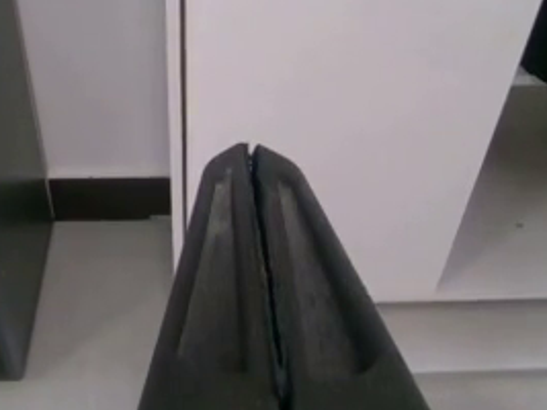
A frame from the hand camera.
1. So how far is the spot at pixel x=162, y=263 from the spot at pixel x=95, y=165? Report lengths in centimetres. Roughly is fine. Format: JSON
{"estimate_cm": 14}
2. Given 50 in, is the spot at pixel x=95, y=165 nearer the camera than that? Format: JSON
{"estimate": true}
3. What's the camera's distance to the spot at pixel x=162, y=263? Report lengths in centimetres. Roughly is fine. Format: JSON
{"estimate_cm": 77}
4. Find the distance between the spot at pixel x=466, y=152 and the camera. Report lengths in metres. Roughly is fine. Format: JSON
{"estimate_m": 0.51}
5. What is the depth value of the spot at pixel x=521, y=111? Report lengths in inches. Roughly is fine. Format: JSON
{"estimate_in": 32}
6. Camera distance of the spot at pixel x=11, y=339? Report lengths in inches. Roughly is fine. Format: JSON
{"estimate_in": 24}
